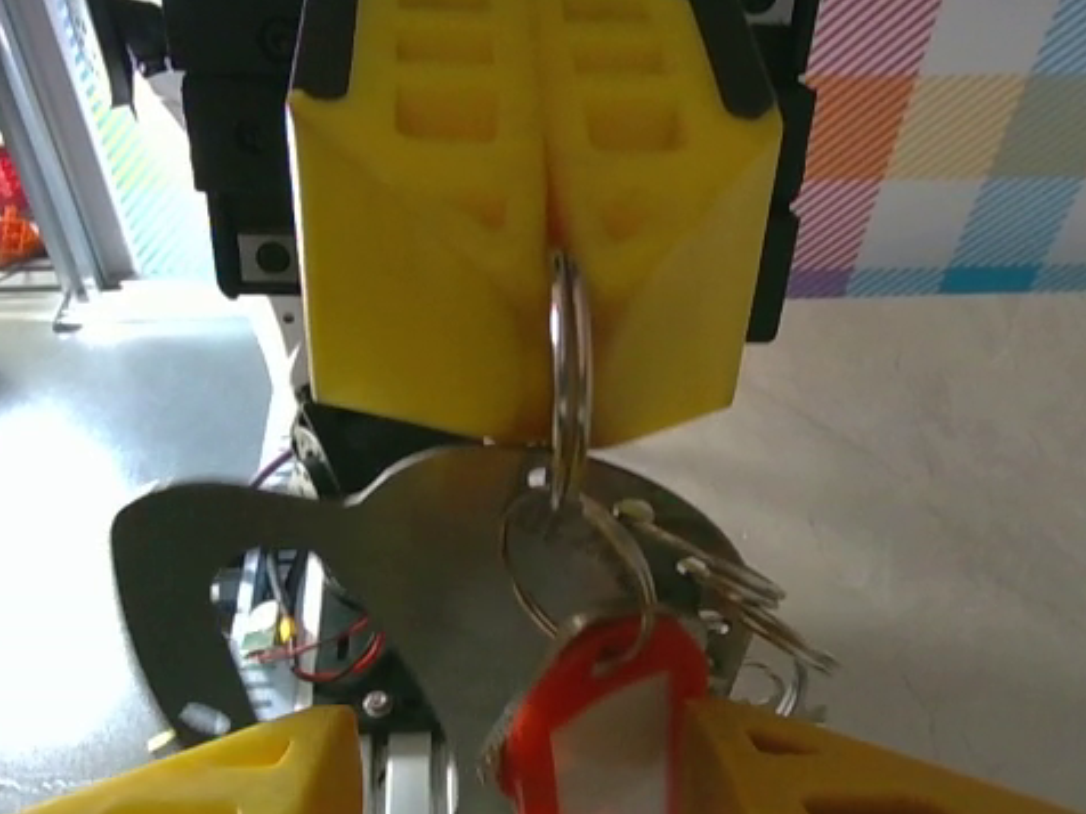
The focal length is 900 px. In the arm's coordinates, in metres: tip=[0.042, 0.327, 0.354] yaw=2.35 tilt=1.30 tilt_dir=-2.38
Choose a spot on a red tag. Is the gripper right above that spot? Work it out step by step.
Red tag: at (587, 776)
Where the gripper would land: (517, 754)
Error right in the image ≈ 0.007 m
Error up in the image ≈ -0.003 m
Image right, in the arm's axes = (cos(yaw), sin(yaw)) = (cos(2.35), sin(2.35)) = (-0.703, 0.711)
Image up, in the arm's axes = (-sin(yaw), cos(yaw)) = (-0.711, -0.703)
Move = error right × image right + error up × image up = 0.007 × (-0.703, 0.711) + (-0.003) × (-0.711, -0.703) = (-0.003, 0.007) m
New position = tip + move = (0.042, 0.327) + (-0.003, 0.007) = (0.039, 0.334) m
Length of the move = √((-0.003)² + 0.007²) = 0.008 m
Lined up (within 0.02 m)? 0.008 < 0.02, so yes
